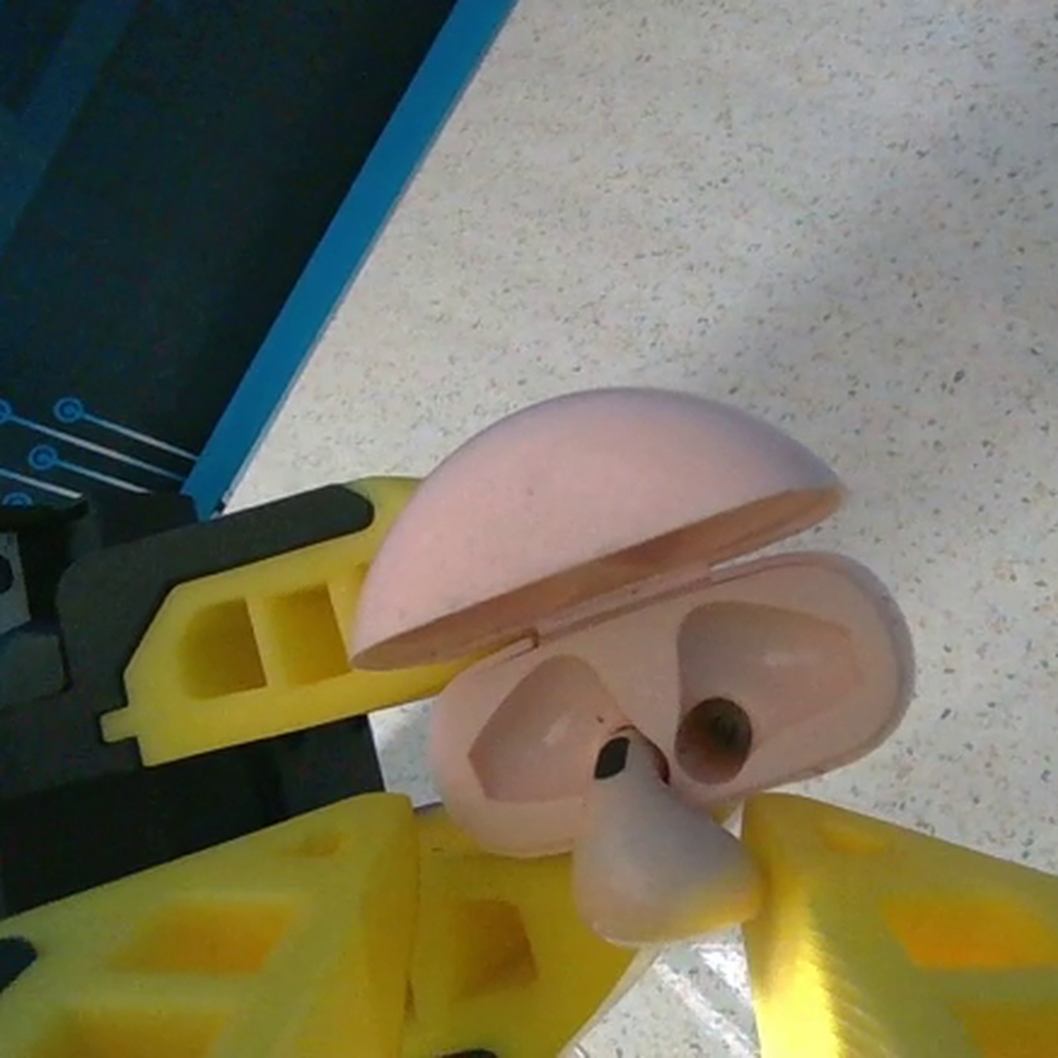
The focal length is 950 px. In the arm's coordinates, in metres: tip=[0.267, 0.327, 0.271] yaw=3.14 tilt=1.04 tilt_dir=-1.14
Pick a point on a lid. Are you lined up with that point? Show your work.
Lid: at (597, 491)
Where the gripper would land if lowered straight down: (575, 839)
Error right in the picture ≈ 0.019 m
Error up in the picture ≈ 0.024 m
Picture right, in the arm's axes = (cos(yaw), sin(yaw)) = (cos(3.14), sin(3.14)) = (-1.000, 0.002)
Picture up, in the arm's axes = (-sin(yaw), cos(yaw)) = (-0.002, -1.000)
Move = error right × picture right + error up × picture up = 0.019 × (-1.000, 0.002) + 0.024 × (-0.002, -1.000) = (-0.019, -0.024) m
New position = tip + move = (0.267, 0.327) + (-0.019, -0.024) = (0.248, 0.303) m
Distance to move = √((-0.019)² + (-0.024)²) = 0.031 m
Lined up (within 0.02 m)? 0.031 ≥ 0.02, so no
